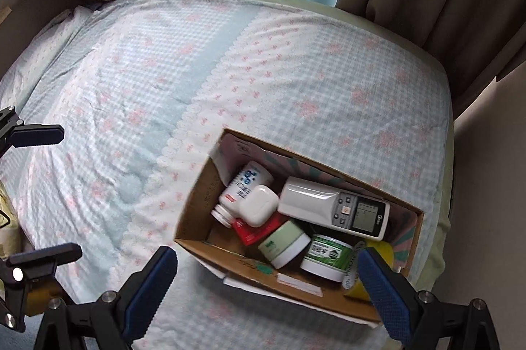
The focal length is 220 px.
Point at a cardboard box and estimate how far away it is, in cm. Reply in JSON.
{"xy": [221, 239], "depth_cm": 36.1}
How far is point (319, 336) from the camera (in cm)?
31.0
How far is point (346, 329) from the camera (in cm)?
31.0
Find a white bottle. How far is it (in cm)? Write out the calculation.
Pixel: (253, 176)
Opposite edges: (216, 219), (264, 168)
Apparent size = √((264 − 216)² + (219 − 168)²) = 70 px
True size ≈ 10.6 cm
Distance = focal length × true size ÷ apparent size = 220 × 10.6 ÷ 70 = 33.3 cm
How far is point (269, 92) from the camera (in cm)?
42.3
